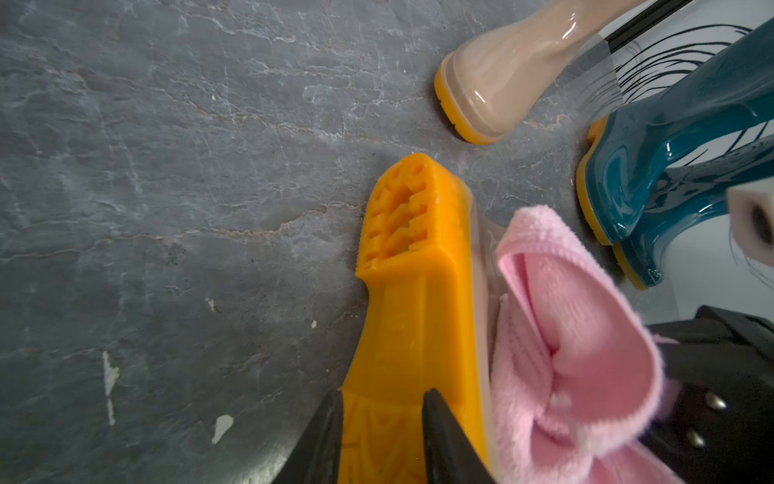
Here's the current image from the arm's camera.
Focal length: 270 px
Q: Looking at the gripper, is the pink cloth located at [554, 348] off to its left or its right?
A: right
